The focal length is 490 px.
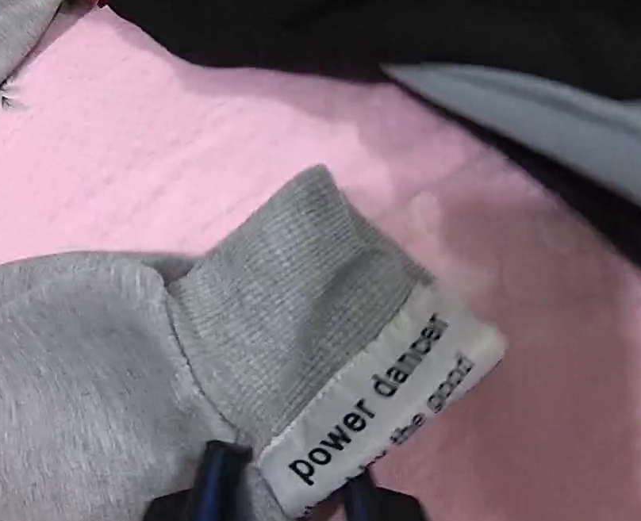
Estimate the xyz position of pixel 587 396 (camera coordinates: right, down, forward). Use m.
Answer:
(0.072, 0.033, 0.113)

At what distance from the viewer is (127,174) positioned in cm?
17.7

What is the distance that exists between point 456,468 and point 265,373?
5.4 centimetres

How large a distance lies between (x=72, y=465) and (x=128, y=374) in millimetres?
32

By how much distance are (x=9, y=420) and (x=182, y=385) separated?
63mm

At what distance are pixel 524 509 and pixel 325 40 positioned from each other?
0.171m

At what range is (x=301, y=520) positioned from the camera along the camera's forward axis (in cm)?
10.7

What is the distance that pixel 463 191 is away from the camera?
15.1 cm

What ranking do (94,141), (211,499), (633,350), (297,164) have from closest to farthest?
(211,499)
(633,350)
(297,164)
(94,141)

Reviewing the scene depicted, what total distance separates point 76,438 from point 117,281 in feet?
0.162

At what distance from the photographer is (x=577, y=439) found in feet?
0.354

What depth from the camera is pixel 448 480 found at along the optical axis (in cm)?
10.8

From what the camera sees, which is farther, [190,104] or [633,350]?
[190,104]

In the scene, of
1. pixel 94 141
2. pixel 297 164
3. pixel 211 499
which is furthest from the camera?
pixel 94 141

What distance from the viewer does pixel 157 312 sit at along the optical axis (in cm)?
13.6

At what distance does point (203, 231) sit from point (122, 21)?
0.575 ft

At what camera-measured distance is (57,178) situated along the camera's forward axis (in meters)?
0.184

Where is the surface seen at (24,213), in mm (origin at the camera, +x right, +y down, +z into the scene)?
(-121, -23, 177)

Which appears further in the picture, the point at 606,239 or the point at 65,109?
the point at 65,109

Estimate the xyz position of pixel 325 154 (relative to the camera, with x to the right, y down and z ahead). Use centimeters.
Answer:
(0.2, -3.6, 16.5)

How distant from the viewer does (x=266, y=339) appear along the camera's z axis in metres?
0.124

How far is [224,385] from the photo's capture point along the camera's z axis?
0.400 ft

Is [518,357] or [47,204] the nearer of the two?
[518,357]
